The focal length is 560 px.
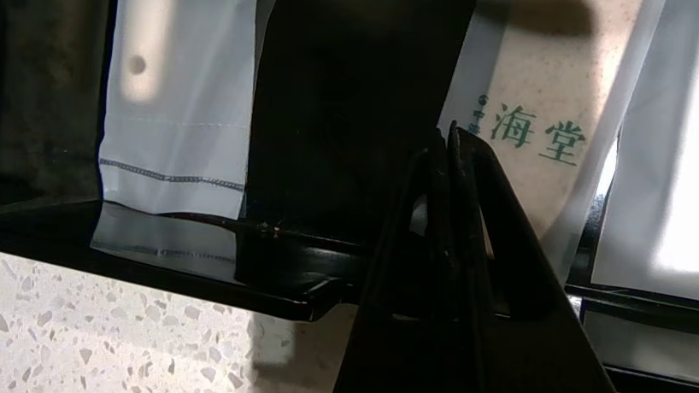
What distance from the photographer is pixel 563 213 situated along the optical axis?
119mm

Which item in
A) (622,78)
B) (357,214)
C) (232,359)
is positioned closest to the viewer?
(622,78)

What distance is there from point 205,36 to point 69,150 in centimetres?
4.7

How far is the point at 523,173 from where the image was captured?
122mm

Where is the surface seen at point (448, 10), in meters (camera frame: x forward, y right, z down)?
(0.127, 0.023, -0.043)

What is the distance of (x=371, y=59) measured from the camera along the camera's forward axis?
13.6cm

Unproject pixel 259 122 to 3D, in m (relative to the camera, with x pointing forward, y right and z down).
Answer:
(0.148, -0.023, -0.020)

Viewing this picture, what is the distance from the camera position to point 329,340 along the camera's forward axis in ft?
0.51

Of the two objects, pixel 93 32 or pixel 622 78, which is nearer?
pixel 622 78

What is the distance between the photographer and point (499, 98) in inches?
4.84

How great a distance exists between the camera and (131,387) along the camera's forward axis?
173 mm

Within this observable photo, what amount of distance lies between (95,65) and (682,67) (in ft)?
0.47

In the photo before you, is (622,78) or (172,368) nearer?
(622,78)

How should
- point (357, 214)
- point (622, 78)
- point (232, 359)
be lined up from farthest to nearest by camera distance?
point (232, 359) → point (357, 214) → point (622, 78)

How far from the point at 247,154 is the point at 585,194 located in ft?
0.28

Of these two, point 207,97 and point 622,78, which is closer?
point 622,78

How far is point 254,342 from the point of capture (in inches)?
6.36

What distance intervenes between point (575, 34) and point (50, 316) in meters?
0.17

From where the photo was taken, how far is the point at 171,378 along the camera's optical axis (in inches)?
6.67

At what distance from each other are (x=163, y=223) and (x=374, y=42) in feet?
0.23

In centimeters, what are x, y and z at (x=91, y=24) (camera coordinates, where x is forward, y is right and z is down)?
(15.1, -6.7, -4.5)

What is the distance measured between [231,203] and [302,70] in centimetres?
4.0

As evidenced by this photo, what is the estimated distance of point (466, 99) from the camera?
127 millimetres
